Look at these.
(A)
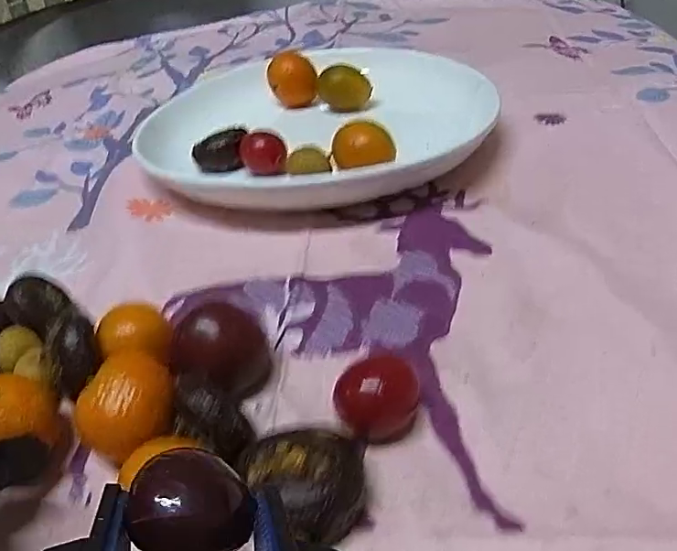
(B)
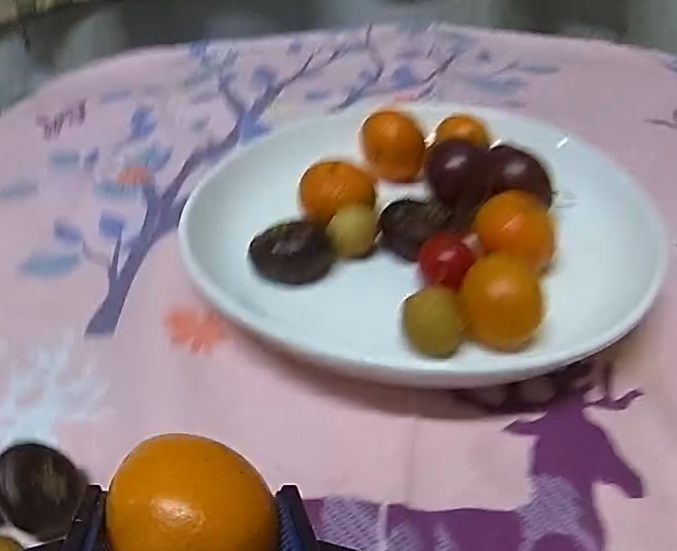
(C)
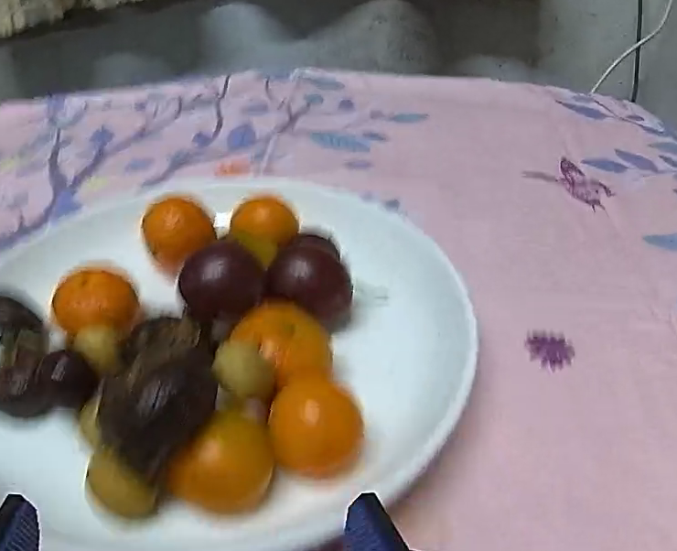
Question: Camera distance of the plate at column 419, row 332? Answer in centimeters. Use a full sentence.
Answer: The photo places the plate at column 419, row 332 at a depth of 25 cm.

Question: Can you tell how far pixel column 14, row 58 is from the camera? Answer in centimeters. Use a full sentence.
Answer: Pixel column 14, row 58 has a depth from the camera of 96 cm.

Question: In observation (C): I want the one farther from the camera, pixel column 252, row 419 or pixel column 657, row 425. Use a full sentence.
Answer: As for pixel column 252, row 419 and pixel column 657, row 425, the farther away is pixel column 657, row 425.

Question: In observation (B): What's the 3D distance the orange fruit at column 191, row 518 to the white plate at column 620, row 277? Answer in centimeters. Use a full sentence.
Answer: The actual distance between the orange fruit at column 191, row 518 and the white plate at column 620, row 277 is close to 24 cm.

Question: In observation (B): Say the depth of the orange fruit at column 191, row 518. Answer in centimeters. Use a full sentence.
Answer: Seen from the camera, the orange fruit at column 191, row 518 lies at a depth of 9 cm.

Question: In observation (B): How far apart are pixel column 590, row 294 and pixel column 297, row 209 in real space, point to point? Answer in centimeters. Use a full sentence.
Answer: In the real scene, pixel column 590, row 294 and pixel column 297, row 209 are separated by 18 cm, point to point.

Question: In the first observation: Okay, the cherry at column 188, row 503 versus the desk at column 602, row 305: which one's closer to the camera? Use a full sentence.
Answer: Comparing the cherry at column 188, row 503 and the desk at column 602, row 305, the smaller distance from the camera belongs to the cherry.

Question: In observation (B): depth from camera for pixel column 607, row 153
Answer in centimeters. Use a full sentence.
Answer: Pixel column 607, row 153 lies at roughly 39 cm from the camera.

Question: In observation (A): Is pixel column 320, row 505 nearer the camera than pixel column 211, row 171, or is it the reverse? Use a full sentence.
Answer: Measured from the camera, the closer of pixel column 320, row 505 and pixel column 211, row 171 is pixel column 320, row 505.

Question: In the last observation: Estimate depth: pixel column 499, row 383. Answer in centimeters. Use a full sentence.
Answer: The camera's distance to pixel column 499, row 383 comes out to 24 cm.

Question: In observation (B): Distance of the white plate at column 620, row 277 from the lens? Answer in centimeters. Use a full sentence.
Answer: Measured from the camera, the white plate at column 620, row 277 is 26 cm away.

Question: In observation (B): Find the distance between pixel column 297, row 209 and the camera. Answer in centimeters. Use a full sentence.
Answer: Measured from the camera, pixel column 297, row 209 is 34 cm away.

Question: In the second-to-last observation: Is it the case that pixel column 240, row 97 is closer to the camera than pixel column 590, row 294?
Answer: No

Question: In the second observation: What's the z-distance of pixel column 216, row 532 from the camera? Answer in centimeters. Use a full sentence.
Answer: From where the picture was taken, pixel column 216, row 532 is about 9 cm away.

